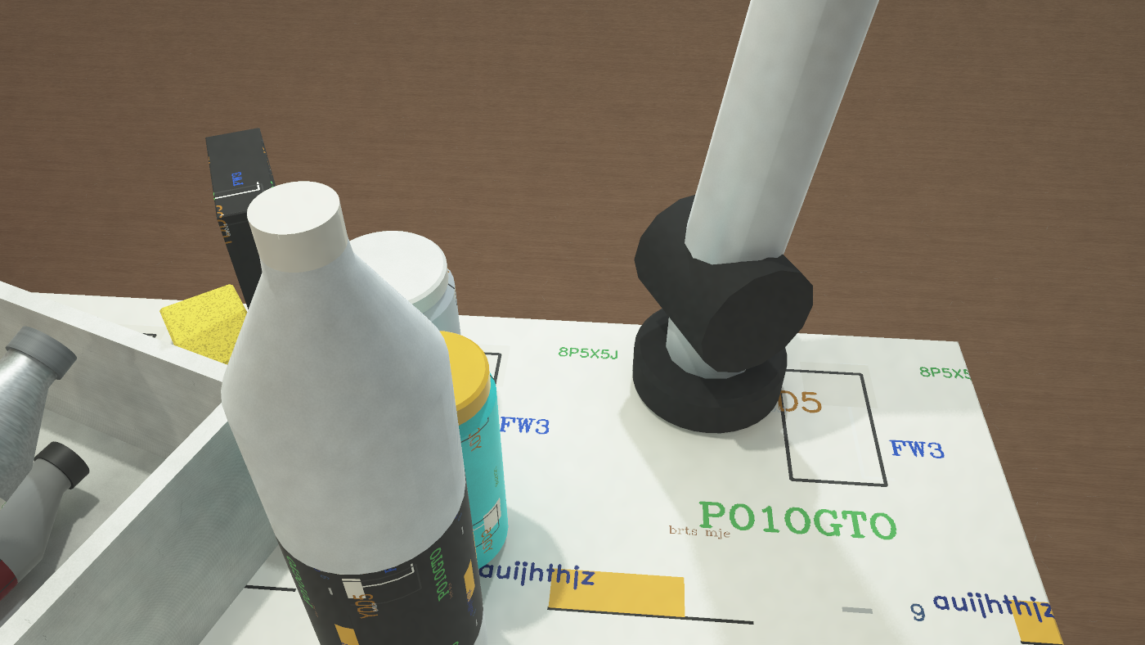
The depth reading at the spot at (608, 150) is 79 in.
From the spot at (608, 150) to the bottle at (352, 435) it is 70 in.
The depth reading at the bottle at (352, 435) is 12 in.
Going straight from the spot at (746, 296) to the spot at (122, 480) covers 17 in.
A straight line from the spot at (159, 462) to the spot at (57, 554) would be 3 in long.
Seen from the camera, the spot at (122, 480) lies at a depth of 23 in.
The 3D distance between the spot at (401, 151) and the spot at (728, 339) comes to 63 in.
